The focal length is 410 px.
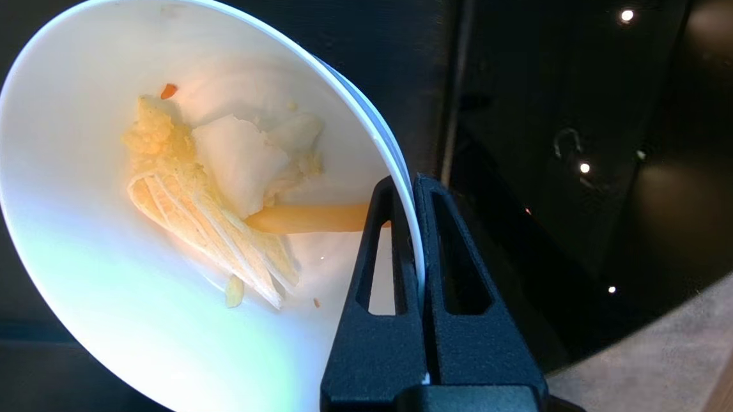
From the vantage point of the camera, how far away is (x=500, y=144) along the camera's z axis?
0.204 metres

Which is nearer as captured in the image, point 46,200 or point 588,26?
point 46,200

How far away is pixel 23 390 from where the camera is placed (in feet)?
0.938

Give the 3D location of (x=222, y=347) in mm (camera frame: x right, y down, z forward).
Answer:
(-50, 50, 146)

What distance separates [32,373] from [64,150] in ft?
0.783

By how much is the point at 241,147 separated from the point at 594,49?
162mm

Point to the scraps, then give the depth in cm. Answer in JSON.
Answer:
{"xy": [210, 181], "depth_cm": 14.6}

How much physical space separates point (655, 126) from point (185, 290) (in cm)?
22.4

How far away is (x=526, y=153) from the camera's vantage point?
20.6 cm

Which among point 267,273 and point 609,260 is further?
point 609,260

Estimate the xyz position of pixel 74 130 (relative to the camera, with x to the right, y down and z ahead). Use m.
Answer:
(-0.087, -0.023, 0.124)

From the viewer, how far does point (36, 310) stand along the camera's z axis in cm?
25.5

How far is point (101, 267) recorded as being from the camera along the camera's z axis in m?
0.137

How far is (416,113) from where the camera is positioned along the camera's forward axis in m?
0.195

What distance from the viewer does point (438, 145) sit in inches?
7.97

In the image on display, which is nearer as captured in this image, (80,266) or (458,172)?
(80,266)

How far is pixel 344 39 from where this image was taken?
0.601ft

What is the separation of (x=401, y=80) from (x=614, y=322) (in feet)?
0.635

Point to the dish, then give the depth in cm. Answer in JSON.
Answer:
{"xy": [94, 238], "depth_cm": 13.6}
